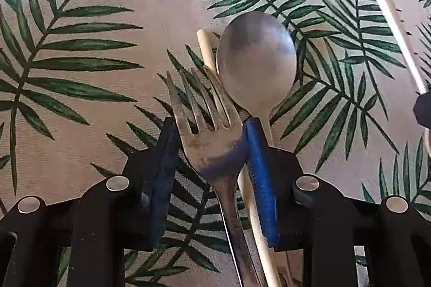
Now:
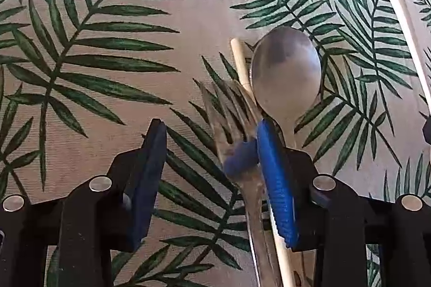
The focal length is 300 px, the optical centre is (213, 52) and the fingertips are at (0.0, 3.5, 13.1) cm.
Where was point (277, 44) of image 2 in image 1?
[243, 31]
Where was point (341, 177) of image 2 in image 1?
[326, 171]
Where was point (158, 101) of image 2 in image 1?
[122, 99]
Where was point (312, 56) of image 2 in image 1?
[284, 40]
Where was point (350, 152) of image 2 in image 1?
[338, 140]
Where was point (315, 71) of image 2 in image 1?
[289, 57]
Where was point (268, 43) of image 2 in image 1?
[231, 31]
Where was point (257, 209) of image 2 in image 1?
[232, 207]
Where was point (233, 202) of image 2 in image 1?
[205, 200]
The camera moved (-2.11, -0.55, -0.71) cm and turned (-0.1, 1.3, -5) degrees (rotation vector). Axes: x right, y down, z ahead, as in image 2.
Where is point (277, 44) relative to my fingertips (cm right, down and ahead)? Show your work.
Same point in image 1: (243, 31)
Lens distortion: small
Without the rotation = (243, 31) rotated by (0.1, -1.3, 5) degrees = (238, 33)
Parallax in x = 238 - 277 = -39 px
Pixels from centre = 238 - 213 = 25 px
Depth = (focal length * move right - pixels from centre * move ahead) / parallax = (300 * (-2.11) - 25 * (-0.71)) / (-39) = (-633 - (-17.75)) / (-39) = -615.25 / (-39) = 15.8 cm
Right of the camera = (x - centre x) * depth / focal length = (277 - 213) * 15.8 / 300 = 3.4 cm
Down from the camera = (y - centre y) * depth / focal length = (44 - 52) * 15.8 / 300 = -0.4 cm
Offset = (right, down, depth) - fingertips = (3.4, -0.4, 15.8) - (0.0, 3.5, 13.1) = (3.4, -3.9, 2.7) cm
Between the fingers? no
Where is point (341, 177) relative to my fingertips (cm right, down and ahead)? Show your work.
Same point in image 1: (326, 171)
Lens distortion: too large to triangulate
Depth ~ 14.5 cm
Right of the camera ~ 7.1 cm
Down from the camera ~ 6.9 cm
Offset = (right, down, depth) - fingertips = (7.1, 6.9, 14.5) - (0.0, 3.5, 13.1) = (7.1, 3.4, 1.4) cm
Between the fingers? no
